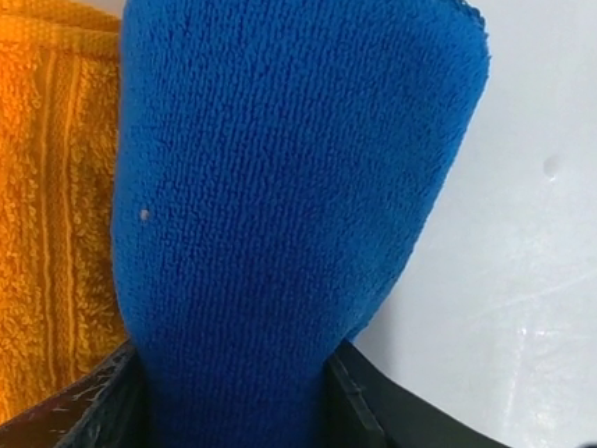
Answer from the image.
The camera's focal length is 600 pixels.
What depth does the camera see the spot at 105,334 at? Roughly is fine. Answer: I'd estimate 0.13 metres.
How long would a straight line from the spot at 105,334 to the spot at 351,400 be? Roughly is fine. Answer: Roughly 0.06 metres.
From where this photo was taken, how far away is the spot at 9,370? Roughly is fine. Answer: Estimated at 0.12 metres.
